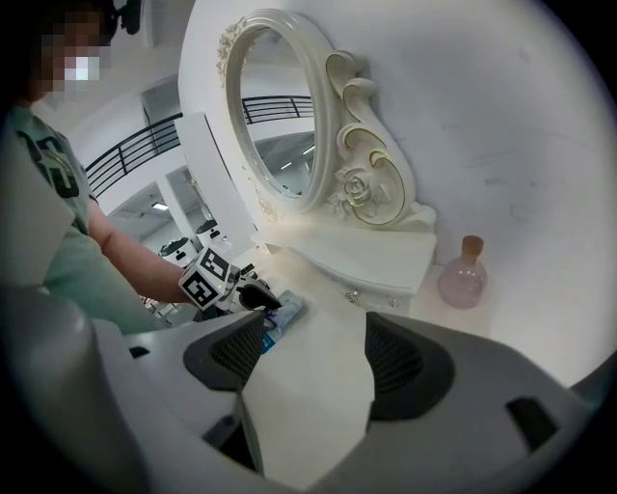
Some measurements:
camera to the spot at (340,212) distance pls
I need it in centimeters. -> The distance between the lens and the spot at (340,212) is 33.5 cm.
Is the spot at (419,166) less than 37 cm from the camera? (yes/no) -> Yes
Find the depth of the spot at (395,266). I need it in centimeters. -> Relative to the camera, the spot at (395,266) sits at a depth of 18.9 cm.
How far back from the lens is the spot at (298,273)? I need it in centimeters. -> Relative to the camera, the spot at (298,273) sits at a depth of 43.4 cm.
